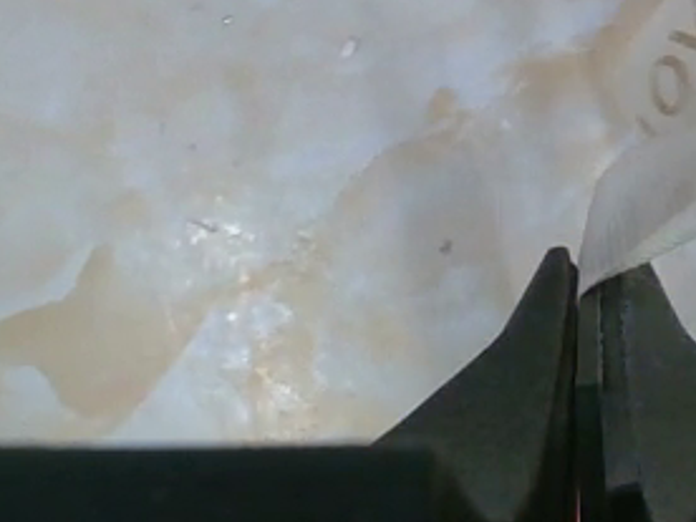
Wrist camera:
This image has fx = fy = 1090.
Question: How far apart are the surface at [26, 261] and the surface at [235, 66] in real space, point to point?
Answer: 55 mm

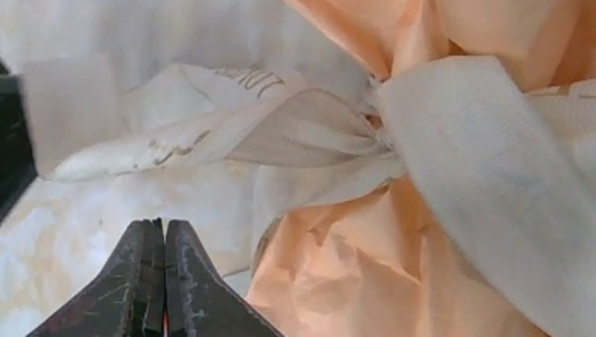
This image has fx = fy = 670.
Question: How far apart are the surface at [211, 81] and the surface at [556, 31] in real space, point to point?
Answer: 123 mm

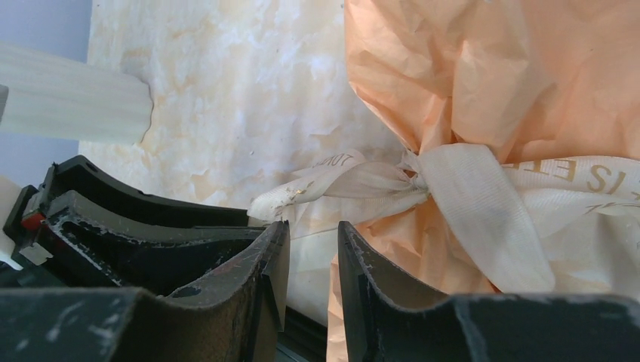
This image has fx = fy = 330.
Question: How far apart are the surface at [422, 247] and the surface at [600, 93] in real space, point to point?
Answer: 89 mm

